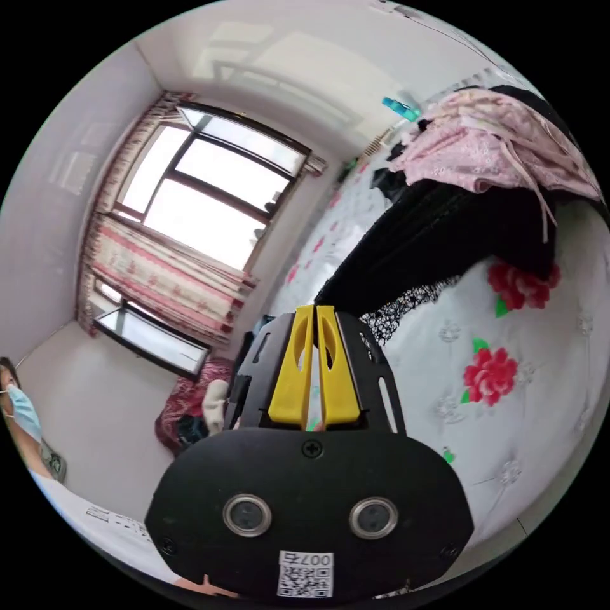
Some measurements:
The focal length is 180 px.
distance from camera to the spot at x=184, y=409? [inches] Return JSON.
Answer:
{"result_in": 52.0}
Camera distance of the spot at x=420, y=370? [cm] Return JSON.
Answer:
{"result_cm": 29.7}
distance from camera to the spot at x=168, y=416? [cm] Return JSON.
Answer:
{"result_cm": 120.1}
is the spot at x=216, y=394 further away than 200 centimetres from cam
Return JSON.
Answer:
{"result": false}
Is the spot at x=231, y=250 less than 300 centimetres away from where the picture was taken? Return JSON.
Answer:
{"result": true}
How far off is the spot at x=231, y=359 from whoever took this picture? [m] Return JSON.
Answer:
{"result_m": 2.080}
